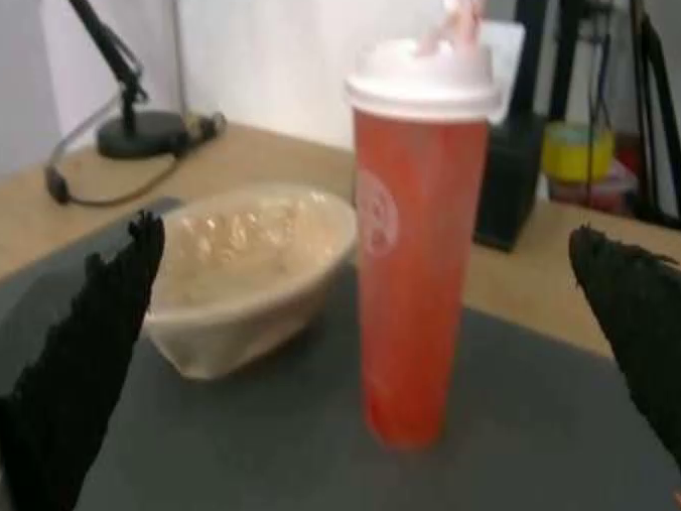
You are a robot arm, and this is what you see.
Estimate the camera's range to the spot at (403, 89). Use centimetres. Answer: Approx. 25.2 cm.
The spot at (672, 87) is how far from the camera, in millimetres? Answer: Approx. 2570 mm.
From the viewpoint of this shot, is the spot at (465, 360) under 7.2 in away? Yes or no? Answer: No.
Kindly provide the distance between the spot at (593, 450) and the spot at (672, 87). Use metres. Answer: Approx. 2.836 m.
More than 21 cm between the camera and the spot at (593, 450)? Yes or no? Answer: Yes.
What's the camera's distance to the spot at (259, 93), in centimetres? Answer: Approx. 87.9 cm.
